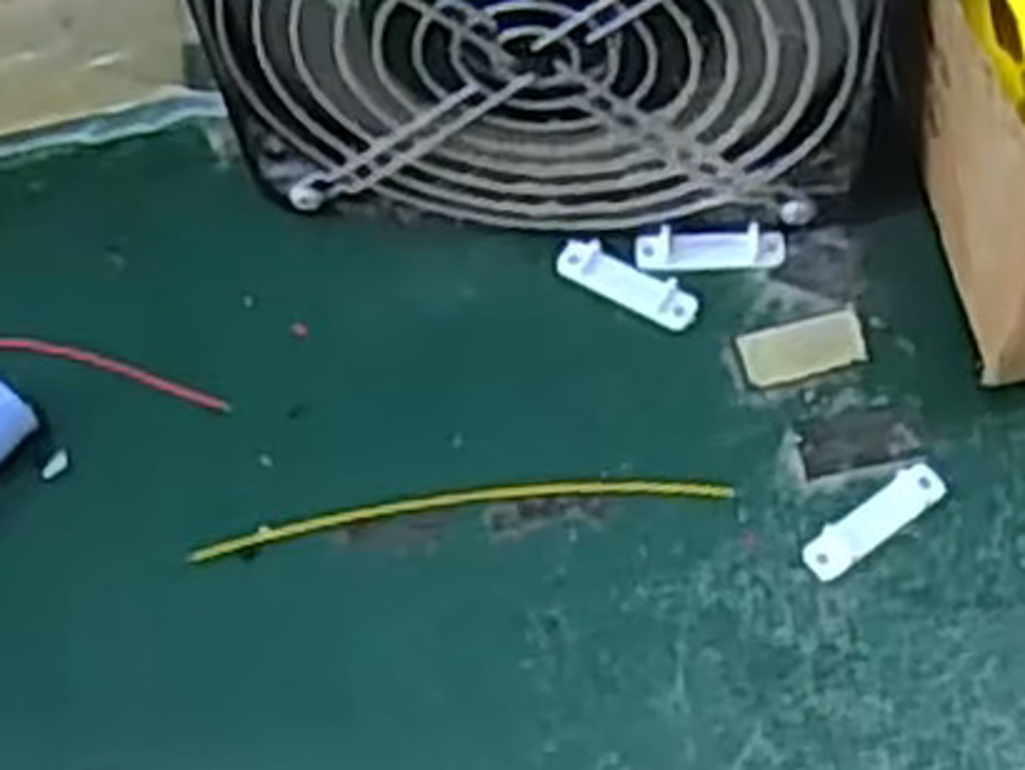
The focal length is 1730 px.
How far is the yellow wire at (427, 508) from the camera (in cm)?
40.9
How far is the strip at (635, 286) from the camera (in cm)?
43.3
